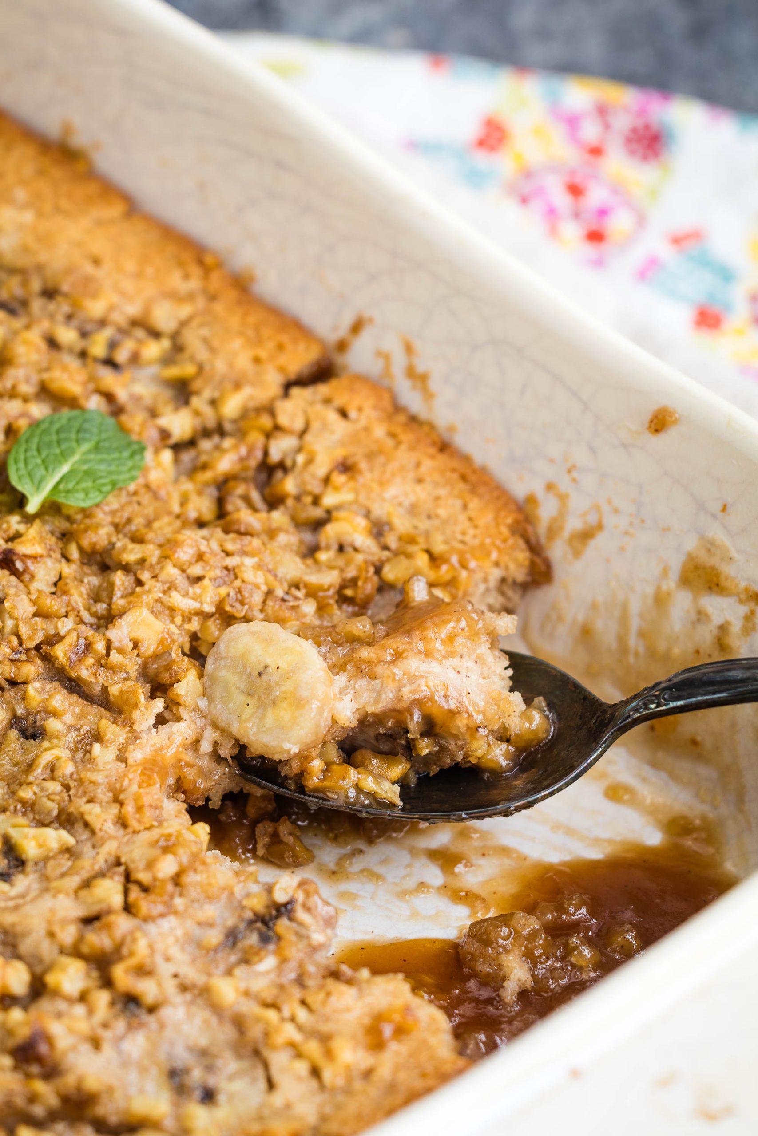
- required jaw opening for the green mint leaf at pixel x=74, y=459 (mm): 20
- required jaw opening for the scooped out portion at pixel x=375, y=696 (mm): 42
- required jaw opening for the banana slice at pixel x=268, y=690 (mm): 27
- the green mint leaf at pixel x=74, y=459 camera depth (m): 0.331
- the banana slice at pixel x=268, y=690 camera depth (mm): 301
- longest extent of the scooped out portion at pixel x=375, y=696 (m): 0.063
